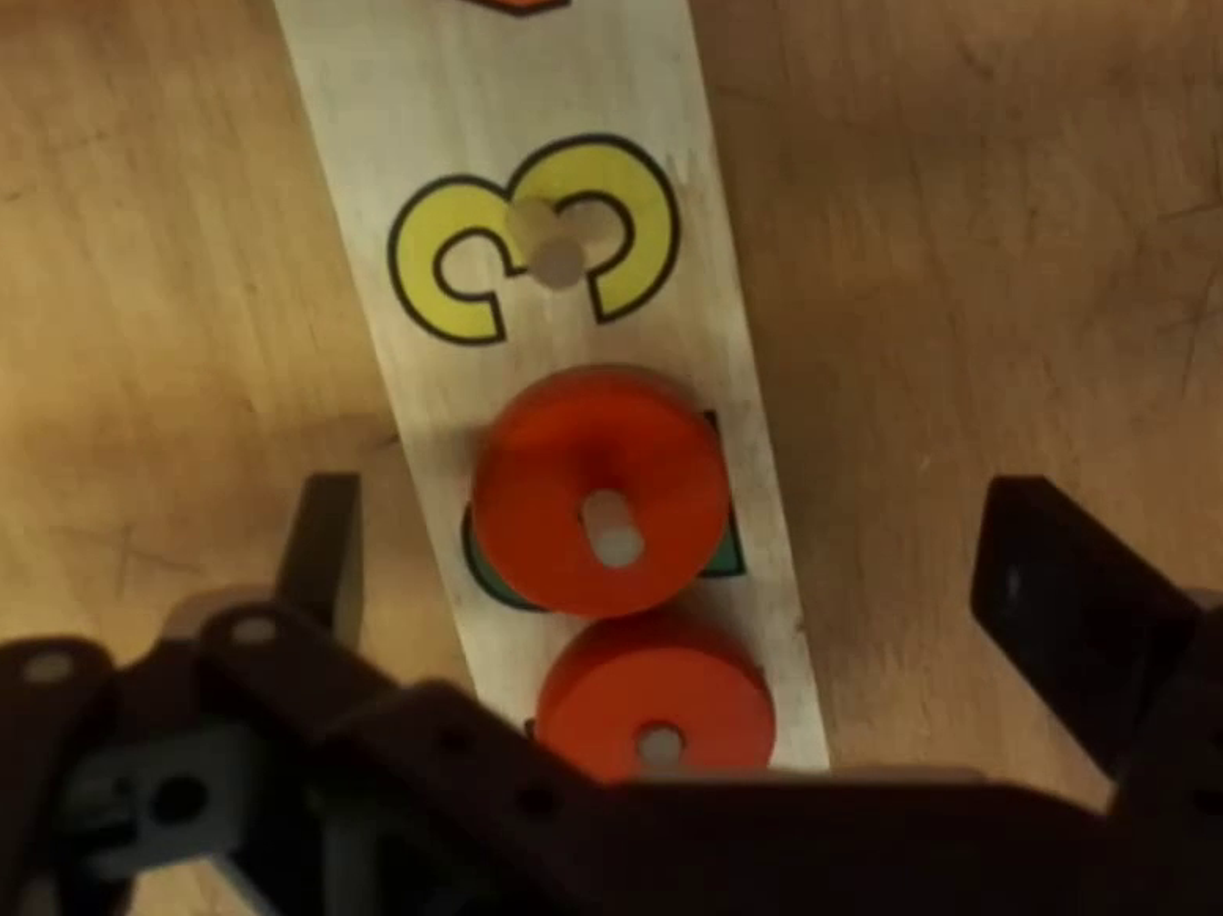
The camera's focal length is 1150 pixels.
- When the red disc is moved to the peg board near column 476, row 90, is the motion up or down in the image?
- up
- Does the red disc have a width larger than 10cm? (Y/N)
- N
